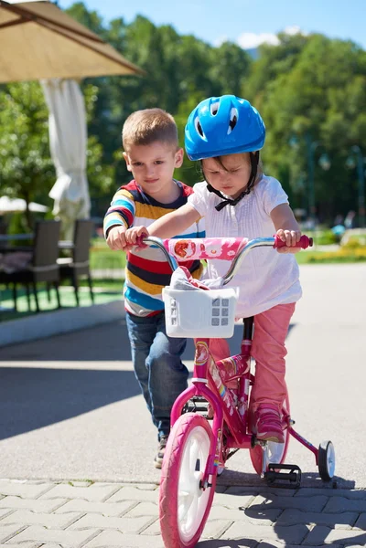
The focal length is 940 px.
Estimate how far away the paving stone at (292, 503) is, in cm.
376.6
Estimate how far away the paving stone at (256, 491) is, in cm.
394.3
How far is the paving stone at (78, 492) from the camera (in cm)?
397.5
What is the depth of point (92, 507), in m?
3.74
